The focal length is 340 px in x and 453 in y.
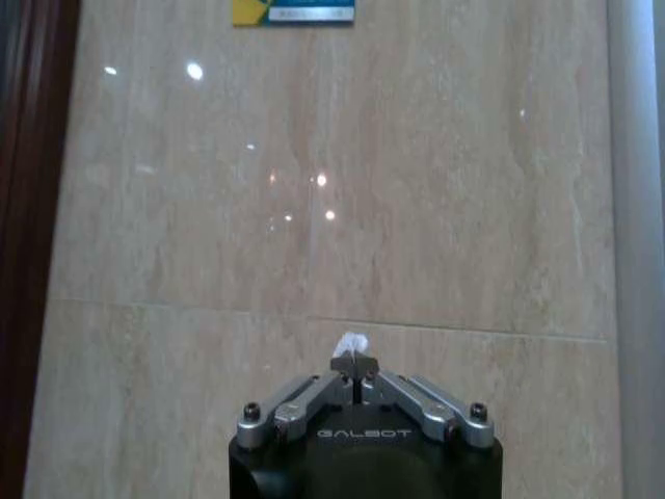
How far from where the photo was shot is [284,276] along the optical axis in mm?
303

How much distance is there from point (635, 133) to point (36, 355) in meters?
0.539

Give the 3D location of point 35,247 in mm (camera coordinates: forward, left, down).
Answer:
(301, 275, -4)

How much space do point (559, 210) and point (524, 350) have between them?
3.85 inches

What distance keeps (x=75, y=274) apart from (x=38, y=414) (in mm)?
99

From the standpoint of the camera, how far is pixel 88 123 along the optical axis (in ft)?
1.101

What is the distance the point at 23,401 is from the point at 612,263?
51.9 cm

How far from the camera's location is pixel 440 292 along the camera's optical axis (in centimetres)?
29.2

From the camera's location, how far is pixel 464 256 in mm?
294

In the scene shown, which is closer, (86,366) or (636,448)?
(636,448)

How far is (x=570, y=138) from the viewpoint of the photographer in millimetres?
299

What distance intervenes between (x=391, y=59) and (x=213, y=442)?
30.8 cm

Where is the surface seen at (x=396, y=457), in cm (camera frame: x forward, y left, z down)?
(11.5, -2.0, 5.3)

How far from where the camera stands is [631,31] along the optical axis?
294 millimetres

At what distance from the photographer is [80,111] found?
33.8 cm

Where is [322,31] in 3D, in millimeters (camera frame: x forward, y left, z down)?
(326, 15, -162)

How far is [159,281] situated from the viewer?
31.1 cm

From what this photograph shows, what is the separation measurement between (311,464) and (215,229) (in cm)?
23.6

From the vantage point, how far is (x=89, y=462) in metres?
0.297
